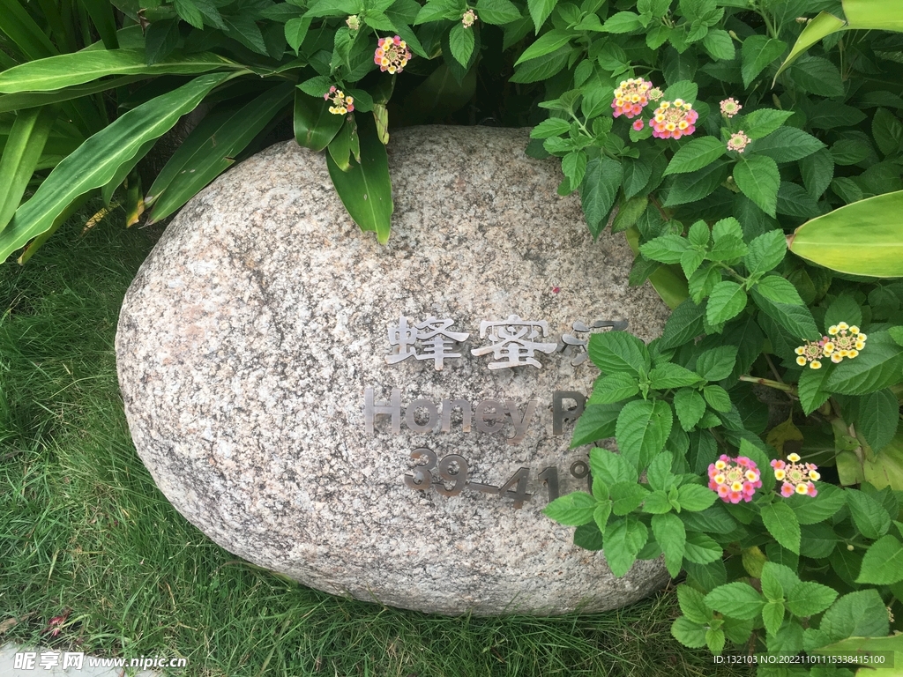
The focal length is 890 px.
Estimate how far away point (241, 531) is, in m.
0.654
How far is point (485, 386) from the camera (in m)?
0.627
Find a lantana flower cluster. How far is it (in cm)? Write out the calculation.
Position in the image: (832, 345)
Endpoints: (796, 360), (865, 334)
Size in the image = sqrt((865 - 796)^2 + (360 - 334)^2) = 74 px
Physical size ≈ 4.0 cm
Depth = focal length * physical size / size in the image = 890 * 4.0 / 74 = 48.1 cm
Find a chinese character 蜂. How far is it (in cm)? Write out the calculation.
Position in the image: (426, 338)
Endpoints: (389, 342), (469, 335)
Size in the image = sqrt((469 - 389)^2 + (342 - 335)^2) = 80 px
Physical size ≈ 5.7 cm
Depth = focal length * physical size / size in the image = 890 * 5.7 / 80 = 63.4 cm
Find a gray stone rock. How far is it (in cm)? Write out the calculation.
Position in the image: (315, 348)
Endpoints: (152, 254), (663, 569)
Size in the image = sqrt((663 - 152)^2 + (569 - 254)^2) = 600 px
Physical size ≈ 43.2 cm
Depth = focal length * physical size / size in the image = 890 * 43.2 / 600 = 64.1 cm
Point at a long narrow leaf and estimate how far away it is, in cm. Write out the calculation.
Position in the image: (217, 151)
Endpoints: (148, 221), (293, 84)
Size in the image = sqrt((293 - 148)^2 + (221 - 84)^2) = 199 px
Physical size ≈ 16.2 cm
Depth = focal length * physical size / size in the image = 890 * 16.2 / 199 = 72.5 cm
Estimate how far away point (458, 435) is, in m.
0.626
